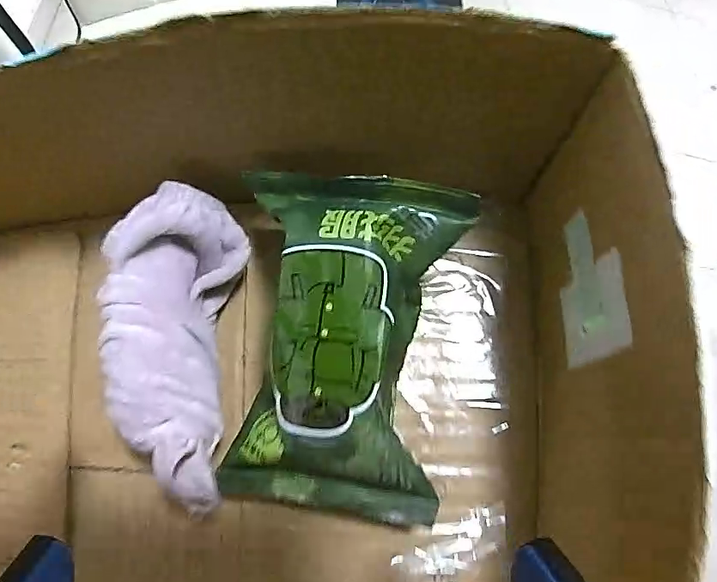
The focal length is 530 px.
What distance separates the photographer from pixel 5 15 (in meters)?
0.59

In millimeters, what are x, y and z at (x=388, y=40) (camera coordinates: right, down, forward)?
(9, -63, 121)

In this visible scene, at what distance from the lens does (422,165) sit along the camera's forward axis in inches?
7.42

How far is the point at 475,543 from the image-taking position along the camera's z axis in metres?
0.18

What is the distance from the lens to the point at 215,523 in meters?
0.18

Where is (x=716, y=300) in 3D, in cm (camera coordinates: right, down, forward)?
(79.5, -2.0, 97.4)

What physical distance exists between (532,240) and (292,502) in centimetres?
14.2

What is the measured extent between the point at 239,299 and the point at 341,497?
3.38 inches

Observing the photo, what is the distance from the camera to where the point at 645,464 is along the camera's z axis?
0.416 feet

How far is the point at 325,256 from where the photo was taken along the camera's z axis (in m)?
0.17

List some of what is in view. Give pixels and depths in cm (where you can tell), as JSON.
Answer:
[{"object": "lilac rolled cloth", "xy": [167, 330]}, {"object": "open cardboard box", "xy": [604, 287], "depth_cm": 15.6}, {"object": "green snack bag", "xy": [338, 347]}]

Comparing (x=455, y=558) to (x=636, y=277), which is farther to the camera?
(x=455, y=558)

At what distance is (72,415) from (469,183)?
0.19 meters

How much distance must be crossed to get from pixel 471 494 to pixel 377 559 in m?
0.04

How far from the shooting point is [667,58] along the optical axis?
47.32 inches

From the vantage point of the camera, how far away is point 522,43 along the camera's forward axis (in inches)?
4.76

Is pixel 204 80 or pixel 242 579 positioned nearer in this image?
pixel 204 80

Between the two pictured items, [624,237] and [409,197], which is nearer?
[624,237]
